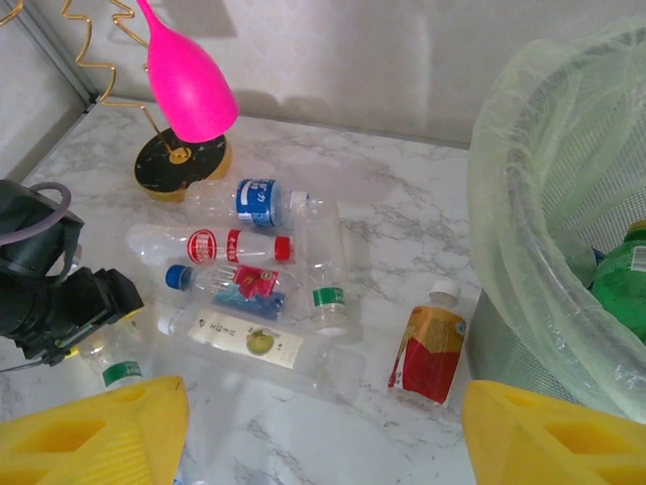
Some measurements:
Question: Figure out the distance from the fingertips to the red-and-yellow bottle at x=429, y=349.
Answer: 30.9cm.

Question: Lateral shift needed to align the end effector with the green bottle at x=621, y=278?
Answer: Right: 23.1cm.

Question: After a 30cm push forward along its pointing axis, is the end effector still shy of the green bottle at x=621, y=278? Write 1 for yes and 0 for no.
Answer: 0

